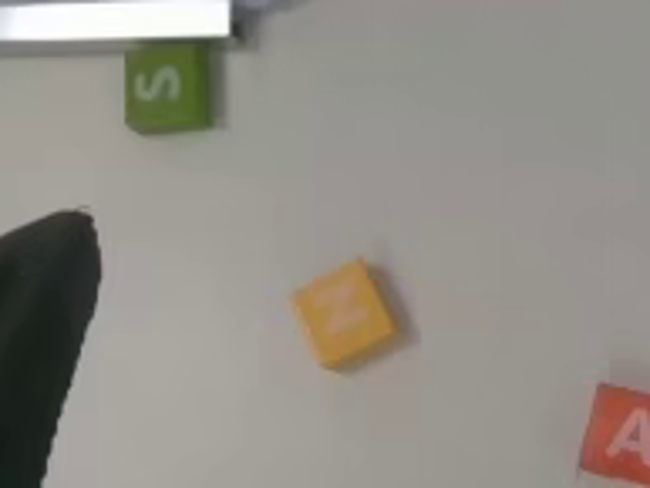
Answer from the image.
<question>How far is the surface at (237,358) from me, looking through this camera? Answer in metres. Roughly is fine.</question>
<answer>0.41 m</answer>
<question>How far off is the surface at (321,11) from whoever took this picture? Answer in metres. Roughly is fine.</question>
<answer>0.43 m</answer>
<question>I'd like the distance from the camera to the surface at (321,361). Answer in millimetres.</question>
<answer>387 mm</answer>
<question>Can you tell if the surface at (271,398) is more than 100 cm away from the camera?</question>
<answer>No</answer>
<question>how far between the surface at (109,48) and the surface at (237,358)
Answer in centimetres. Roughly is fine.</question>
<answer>13 cm</answer>
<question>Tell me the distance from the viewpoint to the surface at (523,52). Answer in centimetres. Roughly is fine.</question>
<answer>41 cm</answer>
